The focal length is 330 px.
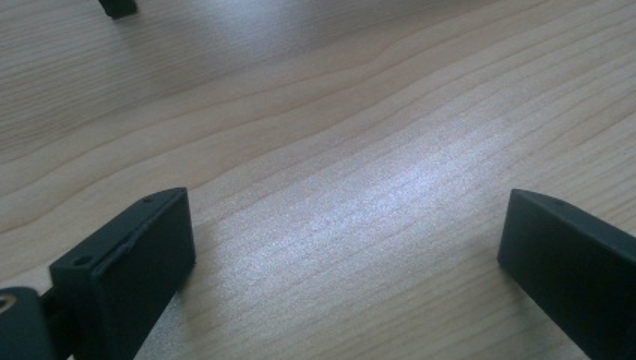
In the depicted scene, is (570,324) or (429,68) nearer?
(570,324)

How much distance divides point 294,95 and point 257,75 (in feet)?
0.061

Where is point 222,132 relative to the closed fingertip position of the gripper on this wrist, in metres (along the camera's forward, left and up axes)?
(0.006, 0.045, 0.025)

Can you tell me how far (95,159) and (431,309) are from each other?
0.122m

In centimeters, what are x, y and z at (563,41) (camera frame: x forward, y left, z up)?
(14.2, -10.8, 6.1)

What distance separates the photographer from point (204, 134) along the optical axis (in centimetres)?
12.0

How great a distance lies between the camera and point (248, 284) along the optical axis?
96mm

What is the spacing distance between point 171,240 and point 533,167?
11.8cm

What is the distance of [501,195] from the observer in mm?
109

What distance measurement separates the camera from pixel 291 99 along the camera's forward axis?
12.7 centimetres

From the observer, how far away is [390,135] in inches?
4.71

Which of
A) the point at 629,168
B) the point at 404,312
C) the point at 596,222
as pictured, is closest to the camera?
the point at 596,222

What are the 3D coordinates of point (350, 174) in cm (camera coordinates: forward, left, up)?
(11.2, -1.1, 0.2)

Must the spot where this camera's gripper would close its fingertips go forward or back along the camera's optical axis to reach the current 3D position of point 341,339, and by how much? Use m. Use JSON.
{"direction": "back", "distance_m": 0.024}

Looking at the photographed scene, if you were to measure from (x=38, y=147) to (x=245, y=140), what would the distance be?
0.246ft

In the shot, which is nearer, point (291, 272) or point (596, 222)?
point (596, 222)

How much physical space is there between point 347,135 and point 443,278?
0.057 m

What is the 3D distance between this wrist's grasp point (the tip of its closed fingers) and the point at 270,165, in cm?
2.9

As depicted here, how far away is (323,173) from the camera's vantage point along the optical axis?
0.113 meters

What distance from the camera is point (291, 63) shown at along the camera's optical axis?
136 millimetres

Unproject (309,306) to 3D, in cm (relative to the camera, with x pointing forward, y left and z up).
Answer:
(9.3, 0.2, -3.6)

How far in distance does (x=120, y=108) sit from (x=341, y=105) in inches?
3.35

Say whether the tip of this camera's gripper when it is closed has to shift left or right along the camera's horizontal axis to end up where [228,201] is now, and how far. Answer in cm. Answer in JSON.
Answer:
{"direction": "left", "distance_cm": 3.9}

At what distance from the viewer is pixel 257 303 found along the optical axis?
0.307ft

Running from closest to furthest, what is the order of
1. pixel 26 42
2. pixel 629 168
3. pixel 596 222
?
pixel 596 222 → pixel 629 168 → pixel 26 42

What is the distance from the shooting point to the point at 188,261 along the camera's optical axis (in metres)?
0.091

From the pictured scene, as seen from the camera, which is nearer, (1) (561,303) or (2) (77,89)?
(1) (561,303)
